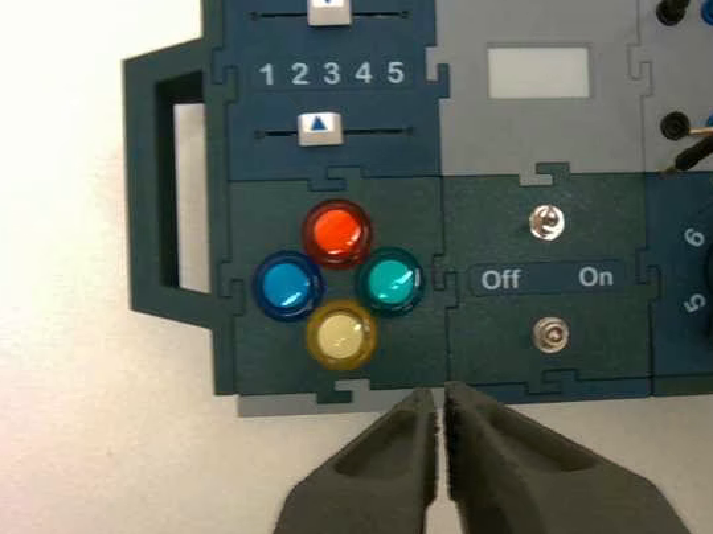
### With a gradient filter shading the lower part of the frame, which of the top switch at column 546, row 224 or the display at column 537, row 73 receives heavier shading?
the top switch

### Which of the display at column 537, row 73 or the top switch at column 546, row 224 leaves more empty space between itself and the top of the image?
the top switch

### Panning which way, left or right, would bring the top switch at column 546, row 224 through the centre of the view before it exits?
right

